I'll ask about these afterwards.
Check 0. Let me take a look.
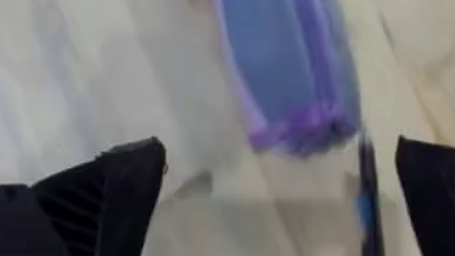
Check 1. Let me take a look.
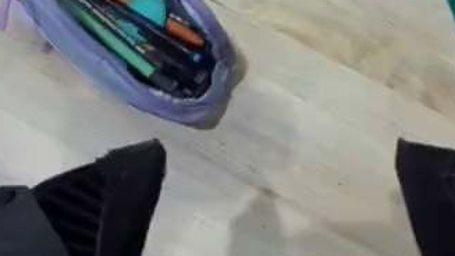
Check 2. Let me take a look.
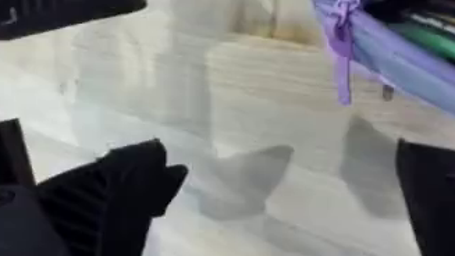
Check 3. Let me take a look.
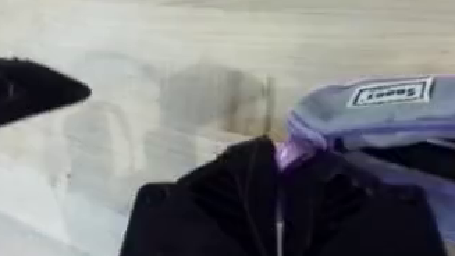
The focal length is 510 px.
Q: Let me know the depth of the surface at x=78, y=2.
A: 49.5 cm
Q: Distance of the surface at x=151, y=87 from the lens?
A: 43.5 cm
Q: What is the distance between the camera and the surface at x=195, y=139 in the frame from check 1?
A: 45.9 cm
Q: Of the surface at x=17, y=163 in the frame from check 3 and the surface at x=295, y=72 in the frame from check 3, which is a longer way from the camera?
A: the surface at x=17, y=163 in the frame from check 3
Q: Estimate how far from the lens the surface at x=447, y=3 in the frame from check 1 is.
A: 45.4 cm
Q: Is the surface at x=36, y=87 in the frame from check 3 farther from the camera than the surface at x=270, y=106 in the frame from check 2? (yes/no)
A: no
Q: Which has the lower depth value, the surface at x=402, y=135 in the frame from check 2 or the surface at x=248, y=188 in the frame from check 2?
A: the surface at x=402, y=135 in the frame from check 2
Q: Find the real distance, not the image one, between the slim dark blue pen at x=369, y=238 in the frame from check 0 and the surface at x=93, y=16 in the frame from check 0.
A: 26.8 cm
